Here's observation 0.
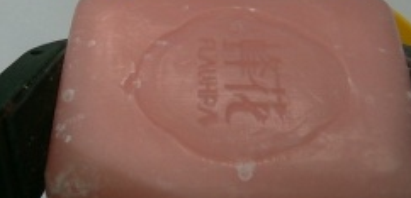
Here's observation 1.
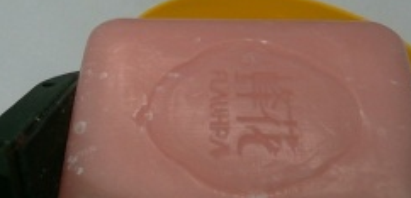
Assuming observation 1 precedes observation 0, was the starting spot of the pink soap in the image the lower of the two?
yes
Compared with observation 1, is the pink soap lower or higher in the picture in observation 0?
higher
